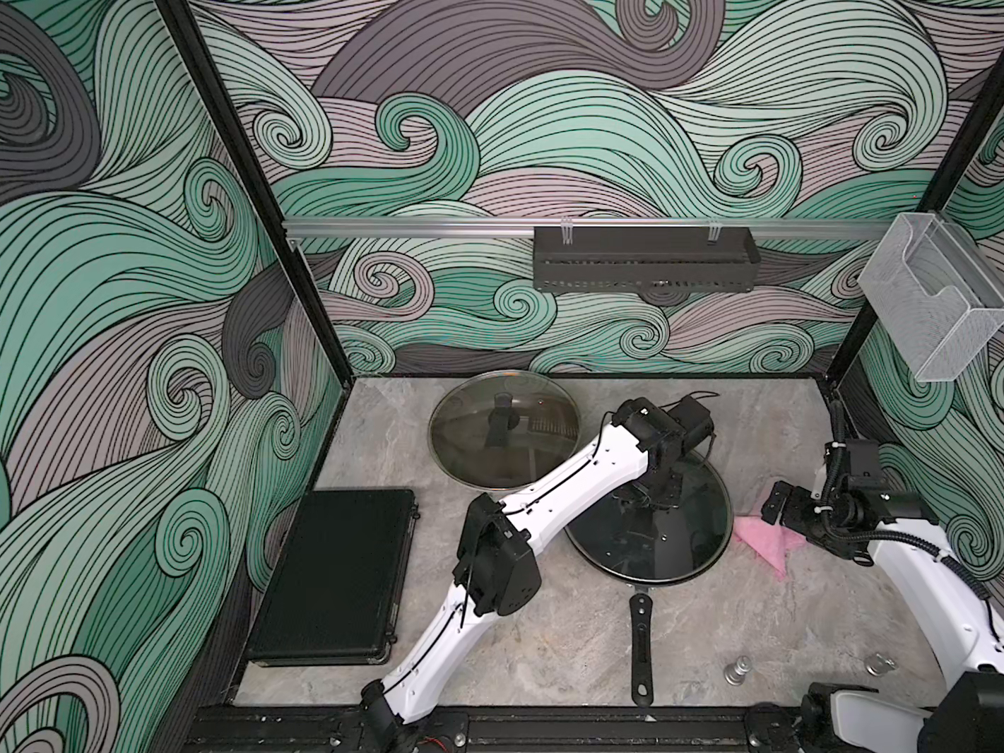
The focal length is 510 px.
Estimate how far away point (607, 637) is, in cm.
85.0
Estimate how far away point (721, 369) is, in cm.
127.0
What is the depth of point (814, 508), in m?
0.641
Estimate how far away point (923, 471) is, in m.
0.983
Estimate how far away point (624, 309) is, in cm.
113.1
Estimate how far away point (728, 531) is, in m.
0.877
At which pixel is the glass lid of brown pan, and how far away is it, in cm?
(492, 431), 91.4 cm
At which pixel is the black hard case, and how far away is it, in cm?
(344, 554), 88.8 cm
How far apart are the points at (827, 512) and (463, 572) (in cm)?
44.9
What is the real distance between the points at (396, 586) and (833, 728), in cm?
66.1
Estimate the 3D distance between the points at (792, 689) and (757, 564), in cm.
20.6
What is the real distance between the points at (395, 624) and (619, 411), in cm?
53.2
